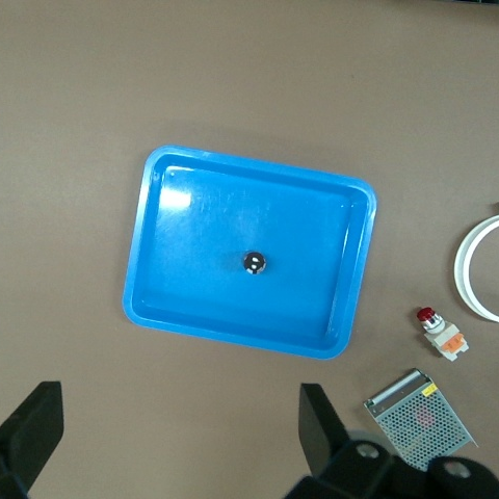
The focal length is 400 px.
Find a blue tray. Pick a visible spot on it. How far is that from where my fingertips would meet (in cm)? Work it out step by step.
Where the fingertips would meet: pixel (180, 406), depth ~ 16.4 cm
Blue tray: pixel (213, 208), depth ~ 60.1 cm
Forward = object depth - fingertip depth = 60.1 - 16.4 = 43.7 cm
Right of the fingertips ~ 2.2 cm
Down from the fingertips ~ -13.0 cm
Total distance = sqrt(forward**2 + right**2 + down**2) = sqrt(43.7**2 + 2.2**2 + (-13.0)**2) = 45.6 cm
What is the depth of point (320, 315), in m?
0.61
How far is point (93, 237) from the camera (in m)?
0.61
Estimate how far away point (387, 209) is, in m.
0.60
